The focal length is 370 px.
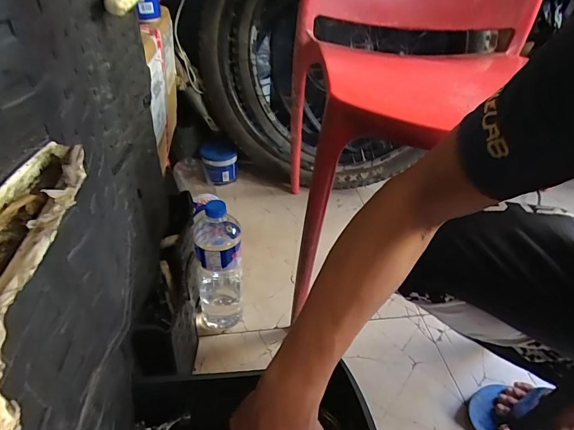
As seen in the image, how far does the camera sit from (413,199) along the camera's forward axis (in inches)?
13.71

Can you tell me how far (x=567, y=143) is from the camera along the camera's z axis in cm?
25.5

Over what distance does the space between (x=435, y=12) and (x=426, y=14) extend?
17 millimetres

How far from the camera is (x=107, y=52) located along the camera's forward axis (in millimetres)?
328

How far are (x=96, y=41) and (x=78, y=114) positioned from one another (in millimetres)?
175

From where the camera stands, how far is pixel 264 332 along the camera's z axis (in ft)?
2.248

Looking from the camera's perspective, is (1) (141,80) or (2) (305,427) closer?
(2) (305,427)

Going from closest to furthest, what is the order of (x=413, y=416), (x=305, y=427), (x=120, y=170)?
1. (x=305, y=427)
2. (x=120, y=170)
3. (x=413, y=416)

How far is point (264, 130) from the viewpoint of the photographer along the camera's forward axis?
1013 millimetres

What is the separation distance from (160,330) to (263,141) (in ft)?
2.143

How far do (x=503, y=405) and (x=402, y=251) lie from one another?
419mm

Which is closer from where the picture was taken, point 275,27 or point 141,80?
point 141,80

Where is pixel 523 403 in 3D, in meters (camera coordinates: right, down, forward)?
(0.369, 0.295, 0.570)

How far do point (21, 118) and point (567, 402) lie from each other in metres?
0.588

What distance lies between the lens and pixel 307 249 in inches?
21.53

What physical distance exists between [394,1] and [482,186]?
56.5cm

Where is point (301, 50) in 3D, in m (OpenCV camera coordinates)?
(0.029, -0.333, 0.740)

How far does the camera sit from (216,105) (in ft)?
3.218

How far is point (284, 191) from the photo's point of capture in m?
1.059

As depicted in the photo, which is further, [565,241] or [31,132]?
[565,241]

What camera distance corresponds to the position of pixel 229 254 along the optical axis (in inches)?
22.21

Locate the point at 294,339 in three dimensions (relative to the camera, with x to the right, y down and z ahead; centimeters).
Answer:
(0.7, 11.5, 33.8)

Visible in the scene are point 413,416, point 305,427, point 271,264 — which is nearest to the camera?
point 305,427
